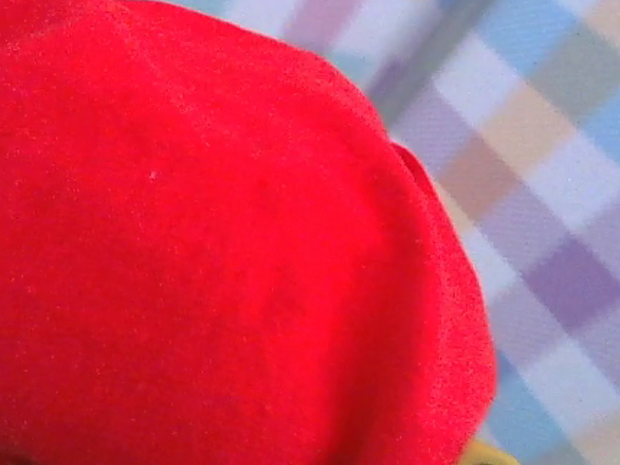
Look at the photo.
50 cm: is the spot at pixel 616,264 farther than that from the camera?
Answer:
yep
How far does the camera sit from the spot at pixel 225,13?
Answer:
52.8 cm
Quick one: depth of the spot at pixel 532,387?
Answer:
75.0 cm
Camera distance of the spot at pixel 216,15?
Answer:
52.3 cm
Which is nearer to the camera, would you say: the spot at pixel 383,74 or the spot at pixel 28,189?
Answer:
the spot at pixel 28,189
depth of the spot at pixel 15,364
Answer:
6.6 cm
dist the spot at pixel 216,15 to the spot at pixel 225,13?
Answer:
1.0 cm
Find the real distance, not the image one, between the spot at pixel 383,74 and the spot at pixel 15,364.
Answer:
76.3 cm
